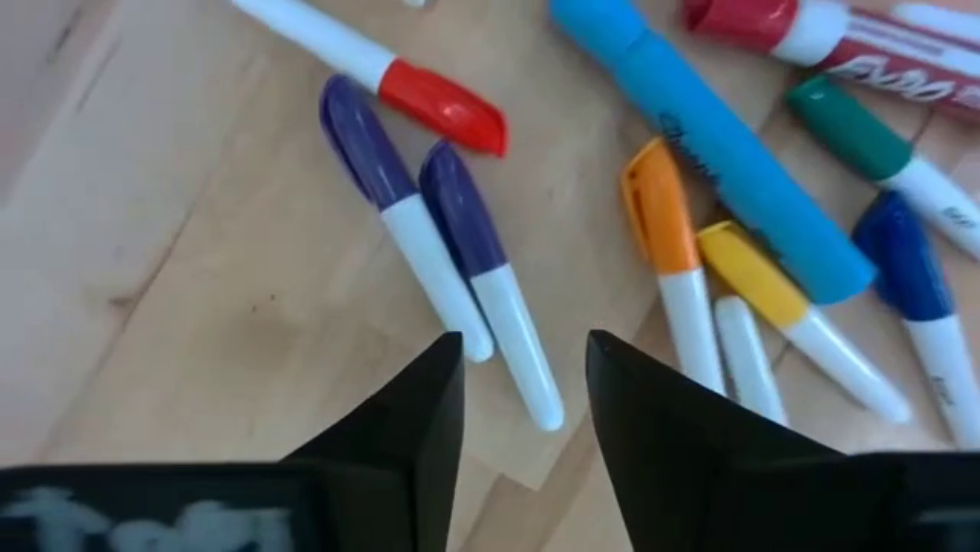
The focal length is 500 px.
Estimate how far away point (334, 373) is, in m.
0.146
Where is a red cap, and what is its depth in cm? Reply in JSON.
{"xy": [423, 94], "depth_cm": 13.6}
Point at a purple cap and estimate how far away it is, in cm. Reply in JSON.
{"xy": [348, 120], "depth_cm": 13.3}
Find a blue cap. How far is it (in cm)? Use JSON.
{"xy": [890, 235], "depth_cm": 14.5}
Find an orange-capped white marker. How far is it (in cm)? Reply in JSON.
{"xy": [654, 198], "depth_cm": 13.8}
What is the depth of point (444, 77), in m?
0.139
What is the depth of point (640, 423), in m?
0.083
